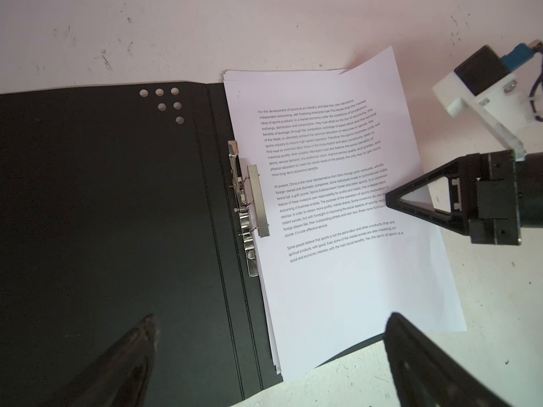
How far does the camera sit from the open folder at [83, 211] in millimeters? Just the number. -> 210
Check: pixel [158, 50] nearer than 200 millimeters to camera? Yes or no? -> No
Please determine how far apart the open folder at [83, 211] and pixel [119, 112] are. In millimeters, please. Just the number. -> 96
Find the depth of pixel [119, 112]. In millimeters, please. Just the number. -> 226
Is it the case that pixel [90, 107] is closer to the camera than pixel [449, 287]? Yes or no? -> Yes
How far is pixel [74, 181] away from pixel [46, 173] in millimeters? Just the number. -> 24
